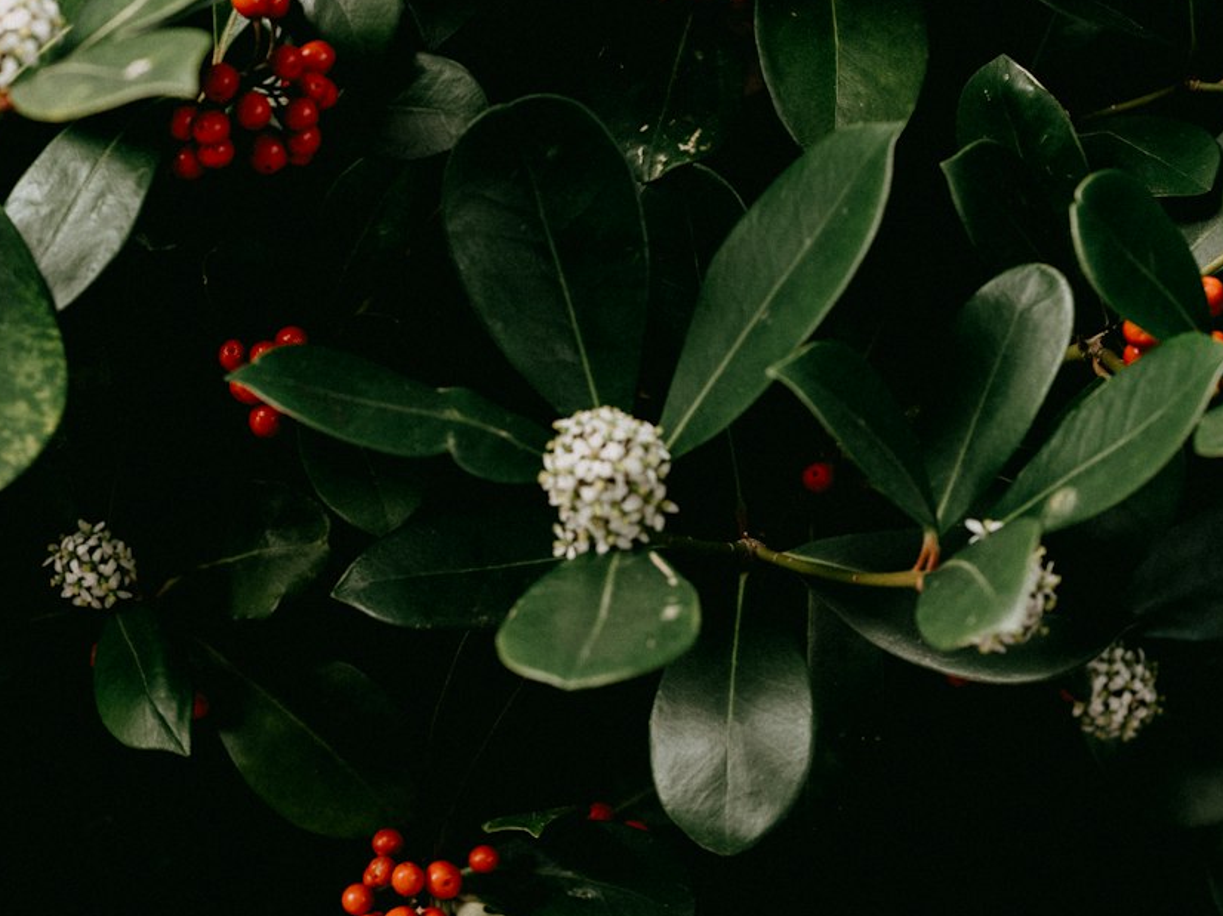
Does the clustered white florets at (604, 481) fit in 6.1 centimeters of space side to side? -> Yep
